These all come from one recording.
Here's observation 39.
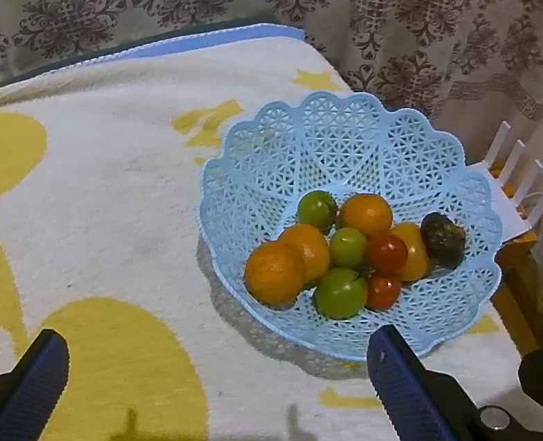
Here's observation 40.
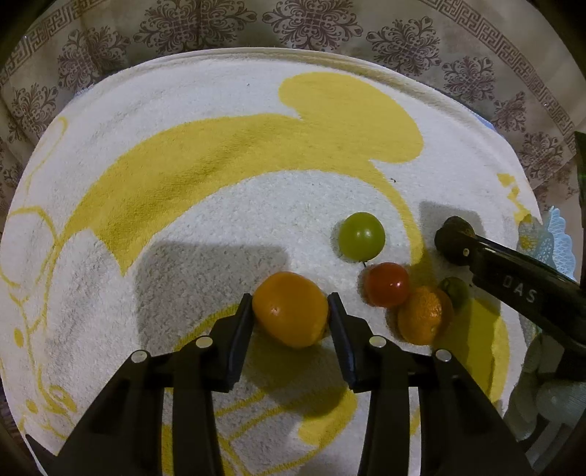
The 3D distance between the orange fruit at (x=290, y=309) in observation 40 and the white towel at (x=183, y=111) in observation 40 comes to 7.0 in.
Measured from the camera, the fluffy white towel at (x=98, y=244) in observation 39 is 12.2 in away.
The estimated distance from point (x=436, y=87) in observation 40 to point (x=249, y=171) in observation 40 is 16.1 in.
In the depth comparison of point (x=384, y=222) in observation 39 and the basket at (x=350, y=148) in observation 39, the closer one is point (x=384, y=222) in observation 39.
